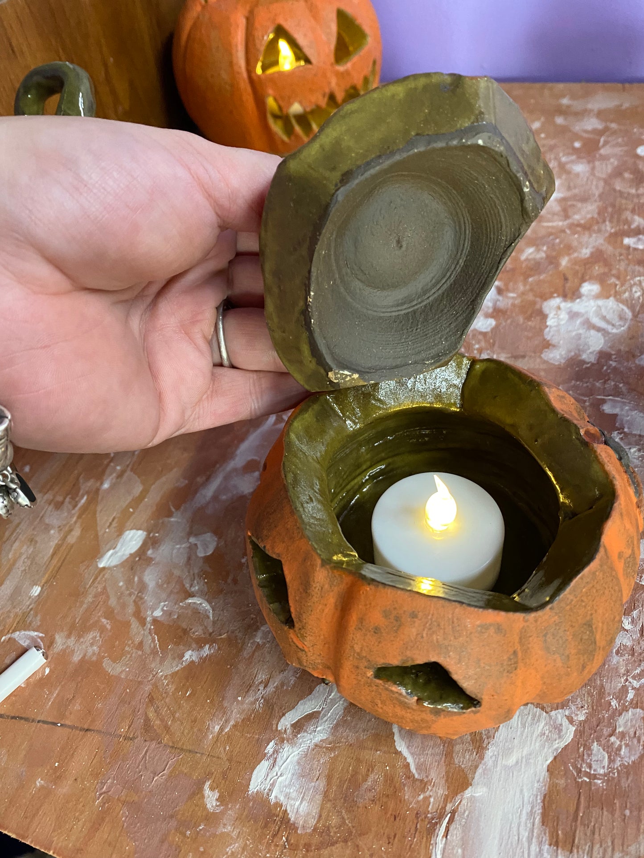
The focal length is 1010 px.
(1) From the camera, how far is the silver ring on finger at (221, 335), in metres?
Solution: 0.330 m
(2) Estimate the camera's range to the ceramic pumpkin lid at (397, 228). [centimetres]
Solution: 25.8 cm
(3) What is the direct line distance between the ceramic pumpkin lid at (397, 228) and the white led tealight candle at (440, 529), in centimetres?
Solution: 7.8 cm
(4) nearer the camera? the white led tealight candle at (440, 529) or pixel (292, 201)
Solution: pixel (292, 201)
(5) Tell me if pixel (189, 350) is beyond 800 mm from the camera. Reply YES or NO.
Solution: NO
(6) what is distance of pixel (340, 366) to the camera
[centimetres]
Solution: 25.6 cm
